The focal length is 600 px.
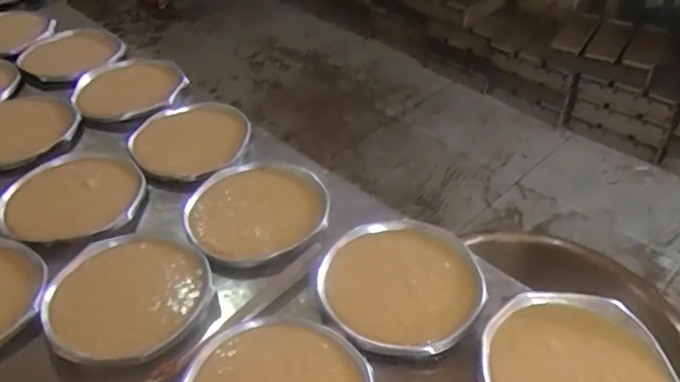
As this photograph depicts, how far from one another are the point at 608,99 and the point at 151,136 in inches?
75.64

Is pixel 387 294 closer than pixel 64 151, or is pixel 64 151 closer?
pixel 387 294

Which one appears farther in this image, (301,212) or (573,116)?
(573,116)

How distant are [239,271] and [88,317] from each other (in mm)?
188

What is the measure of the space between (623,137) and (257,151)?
1.878 metres

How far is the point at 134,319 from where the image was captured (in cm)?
72.3

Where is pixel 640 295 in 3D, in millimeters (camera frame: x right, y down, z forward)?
(675, 235, 1354)

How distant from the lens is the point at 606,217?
2.083 metres

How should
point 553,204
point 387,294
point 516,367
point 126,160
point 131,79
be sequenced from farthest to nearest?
point 553,204, point 131,79, point 126,160, point 387,294, point 516,367

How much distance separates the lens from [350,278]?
2.468ft

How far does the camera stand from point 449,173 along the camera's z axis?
7.534ft

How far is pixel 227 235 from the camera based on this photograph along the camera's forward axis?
84.1cm

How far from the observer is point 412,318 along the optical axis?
2.311ft

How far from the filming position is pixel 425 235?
792 mm

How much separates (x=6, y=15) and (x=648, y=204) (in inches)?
80.69

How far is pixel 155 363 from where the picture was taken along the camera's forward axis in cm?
68.7

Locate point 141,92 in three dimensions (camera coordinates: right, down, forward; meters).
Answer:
(-0.371, -0.184, 1.125)

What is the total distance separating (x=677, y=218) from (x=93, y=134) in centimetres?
191.4

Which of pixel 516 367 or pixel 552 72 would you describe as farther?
pixel 552 72

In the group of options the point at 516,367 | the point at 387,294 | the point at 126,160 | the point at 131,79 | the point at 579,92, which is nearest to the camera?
the point at 516,367

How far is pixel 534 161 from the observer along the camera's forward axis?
2359 mm

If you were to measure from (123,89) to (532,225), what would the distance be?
4.707 feet

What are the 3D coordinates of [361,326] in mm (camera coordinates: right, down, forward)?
(25, 157, 697)
